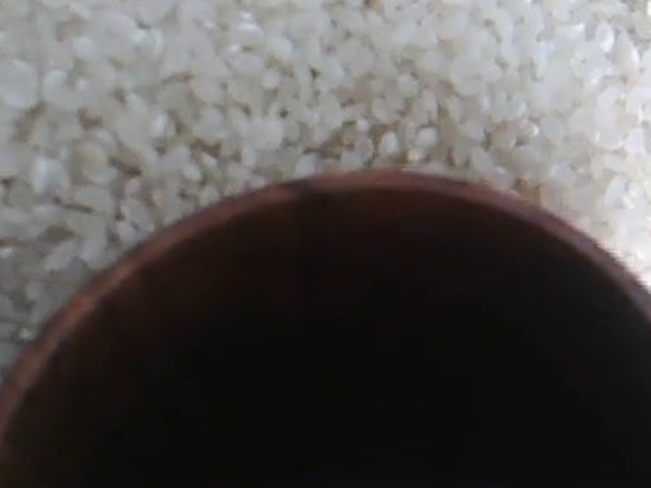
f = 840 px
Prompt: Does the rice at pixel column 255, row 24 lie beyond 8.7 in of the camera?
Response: no

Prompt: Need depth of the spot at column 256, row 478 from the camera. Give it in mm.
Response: around 118 mm

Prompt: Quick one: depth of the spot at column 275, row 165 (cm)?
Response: around 12.4 cm

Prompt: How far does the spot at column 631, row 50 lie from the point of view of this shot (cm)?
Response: around 13.7 cm

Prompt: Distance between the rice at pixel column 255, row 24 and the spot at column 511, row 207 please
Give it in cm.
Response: around 4.7 cm

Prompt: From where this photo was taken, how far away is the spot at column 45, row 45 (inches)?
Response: around 4.3 in

